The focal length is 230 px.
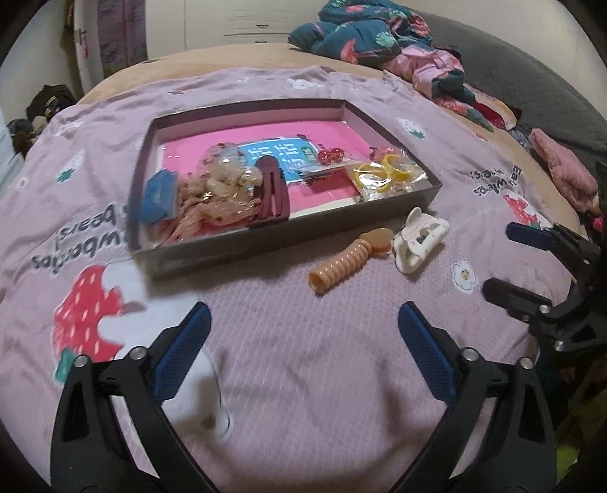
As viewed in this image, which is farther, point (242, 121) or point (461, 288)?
point (242, 121)

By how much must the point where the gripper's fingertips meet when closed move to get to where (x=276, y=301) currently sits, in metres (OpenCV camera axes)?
(-0.018, 0.007, 0.030)

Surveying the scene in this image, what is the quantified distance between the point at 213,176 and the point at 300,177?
0.319 feet

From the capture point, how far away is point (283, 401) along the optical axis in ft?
0.38

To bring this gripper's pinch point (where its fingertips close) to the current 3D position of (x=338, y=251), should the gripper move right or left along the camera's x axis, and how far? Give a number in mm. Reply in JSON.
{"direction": "right", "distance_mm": 30}

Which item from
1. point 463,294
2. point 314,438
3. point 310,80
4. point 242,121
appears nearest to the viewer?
point 314,438

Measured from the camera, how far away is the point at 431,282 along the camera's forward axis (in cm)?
18.5

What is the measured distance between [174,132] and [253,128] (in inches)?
4.52

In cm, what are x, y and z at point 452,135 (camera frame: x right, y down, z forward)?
(32.4, -23.0, 39.2)

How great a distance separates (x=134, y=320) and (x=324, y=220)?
0.16 m

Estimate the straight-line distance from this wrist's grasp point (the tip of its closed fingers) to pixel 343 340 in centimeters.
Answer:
4.5

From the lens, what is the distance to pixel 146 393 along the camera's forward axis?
0.05m

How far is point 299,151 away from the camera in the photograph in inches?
10.64

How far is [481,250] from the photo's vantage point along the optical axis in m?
0.21

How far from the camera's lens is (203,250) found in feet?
0.49

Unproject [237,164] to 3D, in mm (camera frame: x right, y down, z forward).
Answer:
(-55, -64, 182)

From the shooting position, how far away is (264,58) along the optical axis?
72.8cm

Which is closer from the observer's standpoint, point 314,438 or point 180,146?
point 314,438

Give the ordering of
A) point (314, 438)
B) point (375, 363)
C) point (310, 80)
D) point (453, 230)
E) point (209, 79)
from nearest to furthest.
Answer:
point (314, 438)
point (375, 363)
point (453, 230)
point (209, 79)
point (310, 80)

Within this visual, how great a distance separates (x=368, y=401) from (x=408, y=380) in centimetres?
3.3

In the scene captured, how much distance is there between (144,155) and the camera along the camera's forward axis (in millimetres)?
198

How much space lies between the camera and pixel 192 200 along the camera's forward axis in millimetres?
176

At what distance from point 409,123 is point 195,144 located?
1.242 ft

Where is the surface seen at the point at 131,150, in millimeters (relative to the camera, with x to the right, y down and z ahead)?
(-232, -124, 234)

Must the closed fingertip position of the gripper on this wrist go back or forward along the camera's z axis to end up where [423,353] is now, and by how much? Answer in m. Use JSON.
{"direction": "back", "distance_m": 0.050}

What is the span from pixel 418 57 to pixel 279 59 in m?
0.60

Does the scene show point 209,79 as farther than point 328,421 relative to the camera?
Yes
